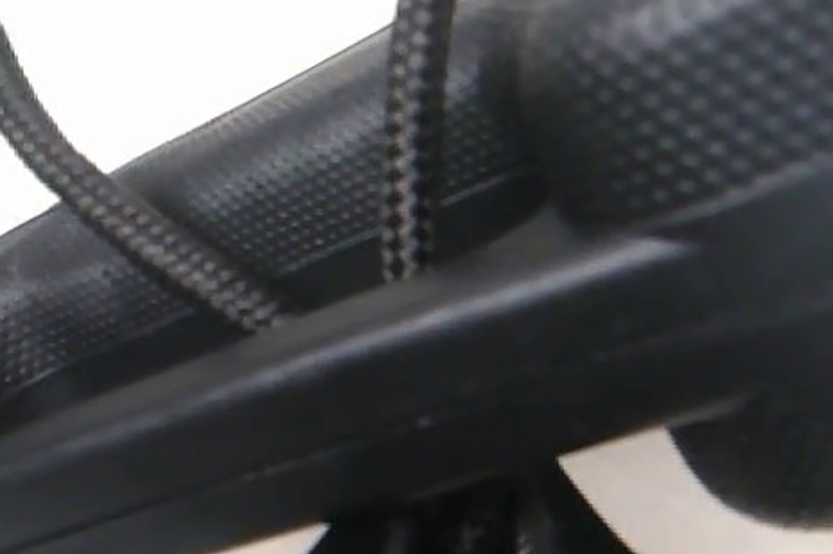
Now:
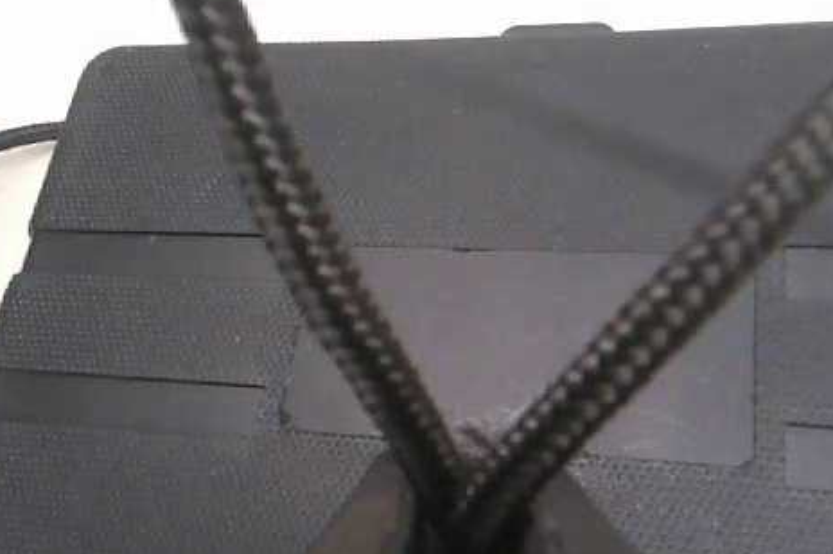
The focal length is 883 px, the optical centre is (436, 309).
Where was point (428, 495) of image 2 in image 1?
moved
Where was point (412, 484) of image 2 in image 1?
on the gripper
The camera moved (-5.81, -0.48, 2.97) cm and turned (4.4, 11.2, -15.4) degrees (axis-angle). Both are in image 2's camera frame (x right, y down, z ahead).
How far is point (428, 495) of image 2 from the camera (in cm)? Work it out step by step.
In image 1: it moved, so can't triangulate
Depth ≈ 10.2 cm
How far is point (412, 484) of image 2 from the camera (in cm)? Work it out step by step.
In image 1: it moves with the camera, so can't triangulate
Depth ≈ 10.3 cm
